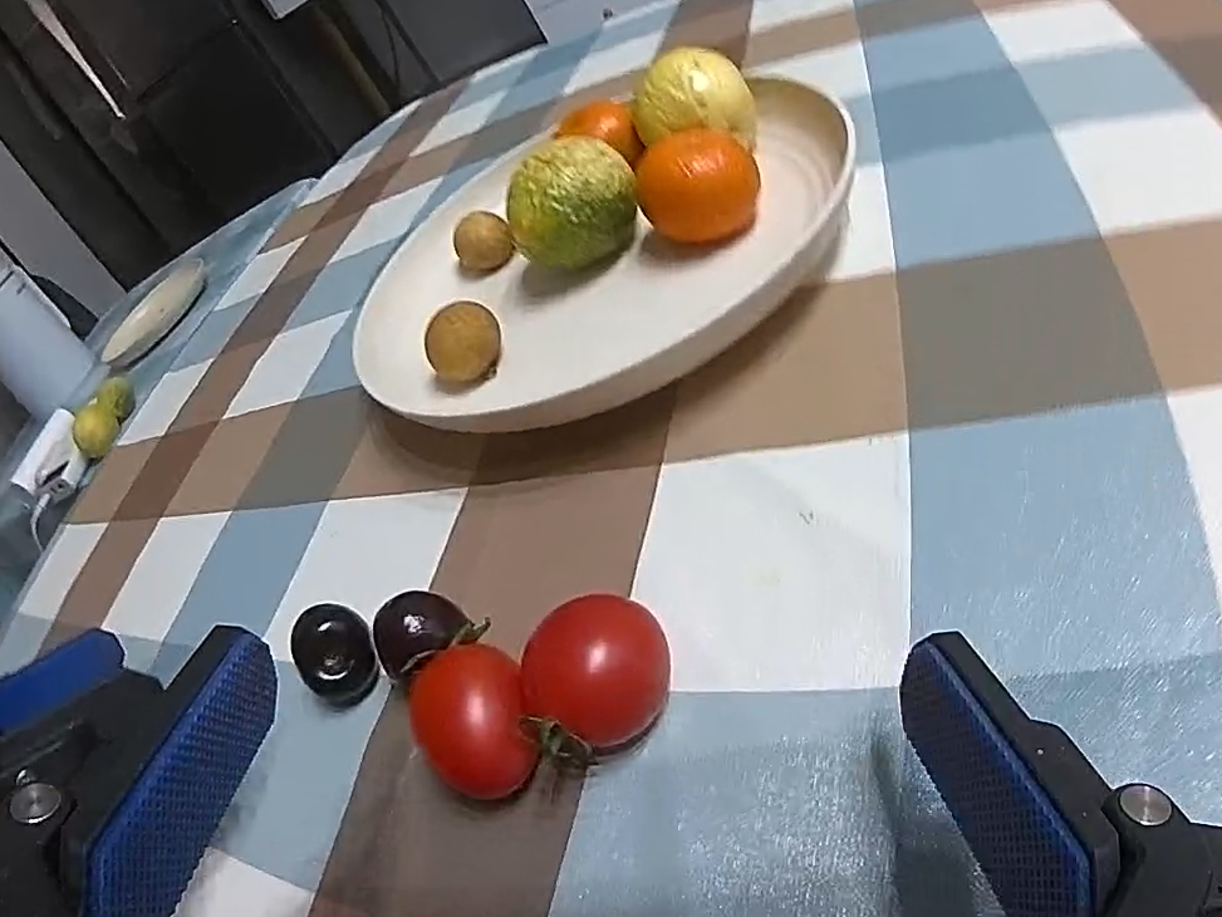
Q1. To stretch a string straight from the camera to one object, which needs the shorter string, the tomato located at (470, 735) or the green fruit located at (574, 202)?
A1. the tomato

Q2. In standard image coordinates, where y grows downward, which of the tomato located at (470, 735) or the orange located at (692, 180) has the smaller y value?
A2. the orange

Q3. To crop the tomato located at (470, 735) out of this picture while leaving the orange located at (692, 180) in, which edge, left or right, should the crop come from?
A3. left

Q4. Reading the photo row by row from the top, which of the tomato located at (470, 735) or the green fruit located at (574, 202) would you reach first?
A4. the green fruit

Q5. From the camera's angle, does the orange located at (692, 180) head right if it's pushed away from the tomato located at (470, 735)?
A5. yes

